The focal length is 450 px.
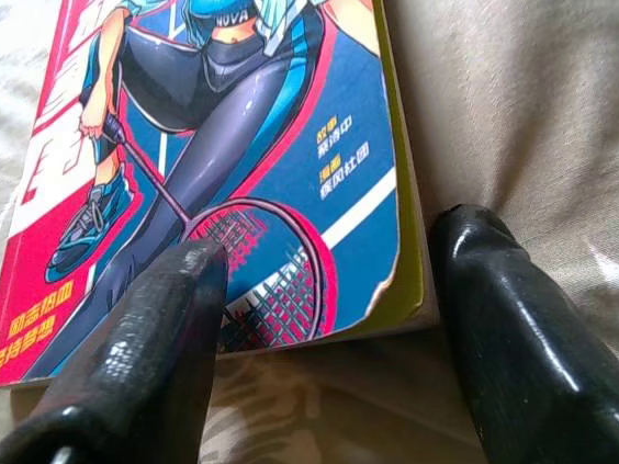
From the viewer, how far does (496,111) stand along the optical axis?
0.095 metres

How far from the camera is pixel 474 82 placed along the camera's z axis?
0.326ft

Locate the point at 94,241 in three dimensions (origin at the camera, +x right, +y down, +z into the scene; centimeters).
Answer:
(-6.7, 0.3, 13.7)

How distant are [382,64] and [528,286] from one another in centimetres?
5.8

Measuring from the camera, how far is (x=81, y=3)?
199mm

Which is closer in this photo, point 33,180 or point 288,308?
point 288,308

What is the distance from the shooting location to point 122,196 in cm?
13.7

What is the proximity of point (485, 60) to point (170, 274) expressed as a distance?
0.084 meters

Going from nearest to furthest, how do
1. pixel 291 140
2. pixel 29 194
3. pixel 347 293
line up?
pixel 347 293, pixel 291 140, pixel 29 194

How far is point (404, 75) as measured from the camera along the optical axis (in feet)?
0.357

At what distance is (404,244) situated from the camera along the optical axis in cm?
8.6

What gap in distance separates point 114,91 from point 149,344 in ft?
0.422

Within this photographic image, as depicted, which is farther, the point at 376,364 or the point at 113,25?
the point at 113,25

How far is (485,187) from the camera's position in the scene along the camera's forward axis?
92 millimetres

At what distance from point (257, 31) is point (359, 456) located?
0.377 ft

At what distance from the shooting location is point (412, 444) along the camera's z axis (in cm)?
9.0

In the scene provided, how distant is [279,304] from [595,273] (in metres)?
0.062

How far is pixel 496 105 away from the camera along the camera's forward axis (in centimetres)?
9.5

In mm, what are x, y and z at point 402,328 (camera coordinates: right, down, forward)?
(18, 19, 84)

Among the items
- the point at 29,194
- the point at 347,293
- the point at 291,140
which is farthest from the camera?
the point at 29,194

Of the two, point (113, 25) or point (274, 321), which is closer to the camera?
point (274, 321)

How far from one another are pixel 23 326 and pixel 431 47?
146 mm

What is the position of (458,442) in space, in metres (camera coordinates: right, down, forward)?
(0.029, 0.042, 0.085)
